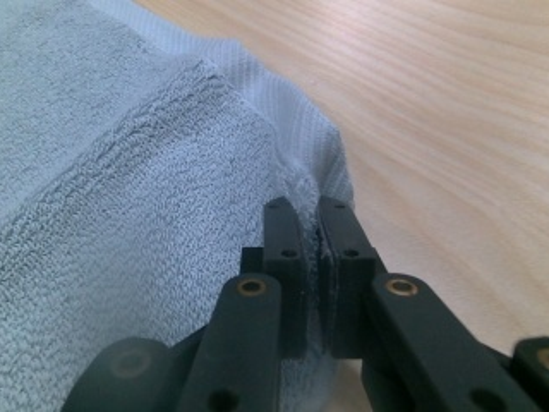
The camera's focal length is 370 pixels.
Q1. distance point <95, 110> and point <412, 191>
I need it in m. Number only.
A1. 0.128

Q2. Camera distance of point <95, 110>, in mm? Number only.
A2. 153

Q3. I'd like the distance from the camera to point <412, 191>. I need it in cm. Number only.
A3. 12.3

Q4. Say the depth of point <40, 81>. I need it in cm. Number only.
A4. 16.8

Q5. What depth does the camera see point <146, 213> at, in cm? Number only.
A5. 11.5

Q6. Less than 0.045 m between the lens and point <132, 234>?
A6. No.

